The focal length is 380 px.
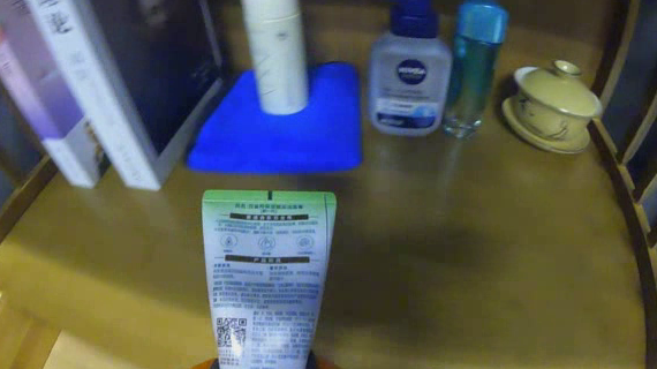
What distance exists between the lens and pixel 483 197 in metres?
0.275

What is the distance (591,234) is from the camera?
9.62 inches

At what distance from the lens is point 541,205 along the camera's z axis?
0.268 meters

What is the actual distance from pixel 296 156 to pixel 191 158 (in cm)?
8.7

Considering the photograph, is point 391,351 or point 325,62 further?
point 325,62

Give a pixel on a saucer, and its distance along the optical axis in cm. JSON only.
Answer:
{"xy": [549, 143], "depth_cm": 29.7}

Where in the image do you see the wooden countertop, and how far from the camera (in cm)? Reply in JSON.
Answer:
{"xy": [480, 291], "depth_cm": 21.7}

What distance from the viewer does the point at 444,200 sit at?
0.273 meters

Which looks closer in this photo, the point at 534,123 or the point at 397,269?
the point at 397,269

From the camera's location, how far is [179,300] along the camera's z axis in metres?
0.214

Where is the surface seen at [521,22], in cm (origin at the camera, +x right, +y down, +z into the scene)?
(19.2, -18.0, 29.8)

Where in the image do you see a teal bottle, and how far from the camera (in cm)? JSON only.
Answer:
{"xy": [475, 65], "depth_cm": 26.0}

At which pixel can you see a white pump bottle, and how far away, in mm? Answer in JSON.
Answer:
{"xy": [272, 31], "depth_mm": 268}

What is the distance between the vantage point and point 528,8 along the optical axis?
0.284m

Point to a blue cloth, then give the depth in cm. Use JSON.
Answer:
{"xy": [278, 123], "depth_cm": 31.3}

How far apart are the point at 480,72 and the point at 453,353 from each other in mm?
224

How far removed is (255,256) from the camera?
0.102m

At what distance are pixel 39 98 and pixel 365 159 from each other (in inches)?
10.33

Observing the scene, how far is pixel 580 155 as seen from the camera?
31.2 centimetres

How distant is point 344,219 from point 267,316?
6.21 inches

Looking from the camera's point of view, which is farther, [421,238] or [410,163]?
[410,163]

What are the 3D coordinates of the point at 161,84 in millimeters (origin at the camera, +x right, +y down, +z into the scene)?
(-126, -92, 265)
